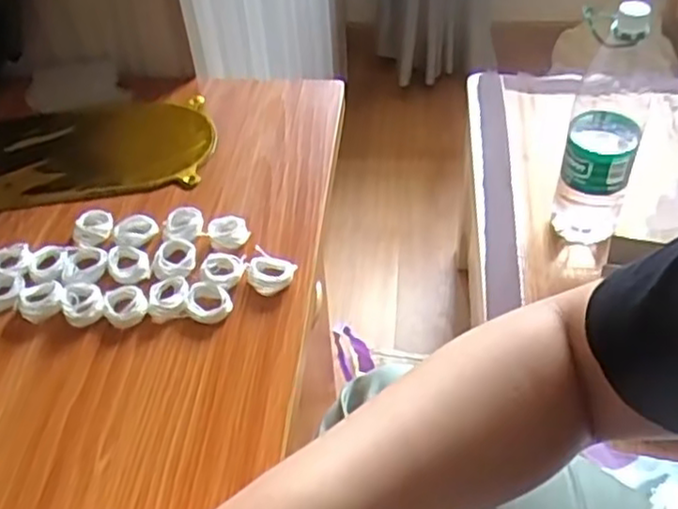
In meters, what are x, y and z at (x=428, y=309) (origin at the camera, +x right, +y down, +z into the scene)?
(0.178, 0.109, 1.412)

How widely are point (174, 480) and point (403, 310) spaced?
41.77 inches

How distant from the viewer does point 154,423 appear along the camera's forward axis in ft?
1.334

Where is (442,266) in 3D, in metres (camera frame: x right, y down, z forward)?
(0.219, 0.025, 1.502)

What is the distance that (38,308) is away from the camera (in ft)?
1.522

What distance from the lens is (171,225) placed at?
0.511 metres

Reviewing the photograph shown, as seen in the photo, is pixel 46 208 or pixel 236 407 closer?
pixel 236 407

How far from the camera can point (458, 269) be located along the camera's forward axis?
1.454 metres

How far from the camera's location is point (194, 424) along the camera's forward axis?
15.93 inches

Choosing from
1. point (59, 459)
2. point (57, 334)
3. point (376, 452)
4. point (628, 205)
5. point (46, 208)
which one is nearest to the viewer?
point (376, 452)

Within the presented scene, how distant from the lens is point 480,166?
1.098 m

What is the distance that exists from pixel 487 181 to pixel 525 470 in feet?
2.499

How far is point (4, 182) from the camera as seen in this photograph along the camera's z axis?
0.571m

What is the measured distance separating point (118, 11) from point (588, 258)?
660mm

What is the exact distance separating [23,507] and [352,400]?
293 millimetres

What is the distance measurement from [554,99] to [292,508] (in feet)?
3.375

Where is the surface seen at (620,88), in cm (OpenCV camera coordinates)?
(43.4, -25.6, 109.8)

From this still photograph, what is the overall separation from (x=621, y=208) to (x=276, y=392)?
2.259ft

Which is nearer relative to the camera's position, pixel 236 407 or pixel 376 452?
pixel 376 452

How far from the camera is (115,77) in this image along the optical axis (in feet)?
2.173

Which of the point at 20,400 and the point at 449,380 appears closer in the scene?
the point at 449,380

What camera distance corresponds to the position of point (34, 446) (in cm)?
40.1

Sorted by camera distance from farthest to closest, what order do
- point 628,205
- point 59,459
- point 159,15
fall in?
1. point 628,205
2. point 159,15
3. point 59,459
